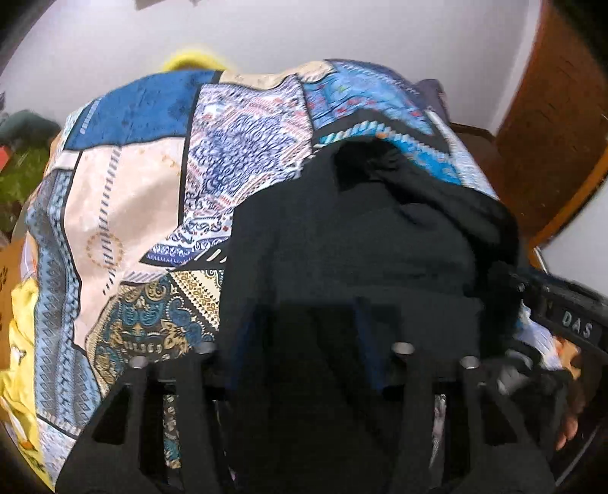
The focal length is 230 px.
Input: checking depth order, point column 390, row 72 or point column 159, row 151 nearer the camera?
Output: point column 159, row 151
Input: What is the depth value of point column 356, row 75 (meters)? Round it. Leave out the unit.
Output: 0.29
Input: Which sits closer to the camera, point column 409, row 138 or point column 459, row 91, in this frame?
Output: point column 409, row 138
